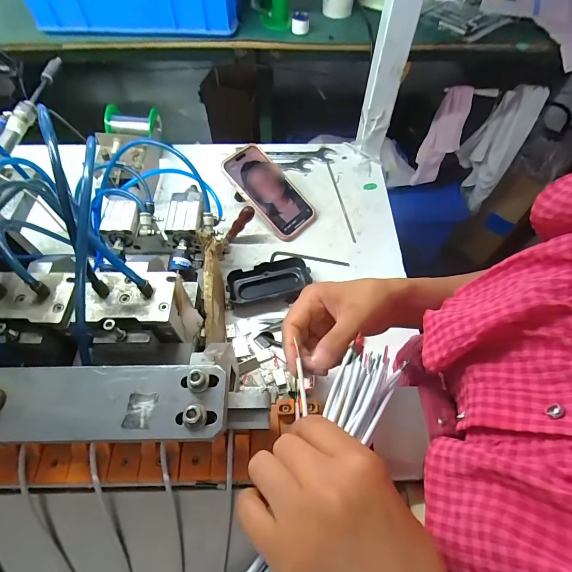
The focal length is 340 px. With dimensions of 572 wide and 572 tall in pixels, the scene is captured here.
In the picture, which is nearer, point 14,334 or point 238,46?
point 14,334

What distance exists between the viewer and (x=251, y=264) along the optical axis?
0.495m

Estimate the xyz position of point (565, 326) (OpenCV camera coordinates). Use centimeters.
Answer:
(16.8, 2.4, 20.2)

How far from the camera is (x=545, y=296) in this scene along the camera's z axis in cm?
20.7

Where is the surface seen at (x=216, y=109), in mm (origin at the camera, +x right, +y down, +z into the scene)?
(-325, -829, 1575)

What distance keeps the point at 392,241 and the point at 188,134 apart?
5.322 feet

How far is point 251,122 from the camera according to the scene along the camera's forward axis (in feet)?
5.331

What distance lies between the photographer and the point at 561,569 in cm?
14.7

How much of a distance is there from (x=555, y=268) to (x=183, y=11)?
2.008 ft

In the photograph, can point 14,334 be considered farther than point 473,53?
No

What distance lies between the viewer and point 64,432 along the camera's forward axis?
184 millimetres

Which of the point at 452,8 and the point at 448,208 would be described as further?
the point at 448,208

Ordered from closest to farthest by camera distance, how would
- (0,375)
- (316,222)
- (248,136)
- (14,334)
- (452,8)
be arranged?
(0,375), (14,334), (316,222), (452,8), (248,136)

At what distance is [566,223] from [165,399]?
0.298 m

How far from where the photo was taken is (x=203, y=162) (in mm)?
631

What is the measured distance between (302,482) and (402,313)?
196 millimetres

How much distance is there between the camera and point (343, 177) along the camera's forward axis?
0.580m

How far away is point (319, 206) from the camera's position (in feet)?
1.769

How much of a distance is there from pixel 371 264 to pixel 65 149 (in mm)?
576

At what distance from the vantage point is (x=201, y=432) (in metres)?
0.183

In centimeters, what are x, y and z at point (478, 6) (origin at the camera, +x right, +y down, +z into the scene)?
(34.1, -49.5, 59.6)

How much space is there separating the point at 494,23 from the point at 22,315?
76.1 centimetres

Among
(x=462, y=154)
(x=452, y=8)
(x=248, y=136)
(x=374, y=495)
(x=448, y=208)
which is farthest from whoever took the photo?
(x=248, y=136)
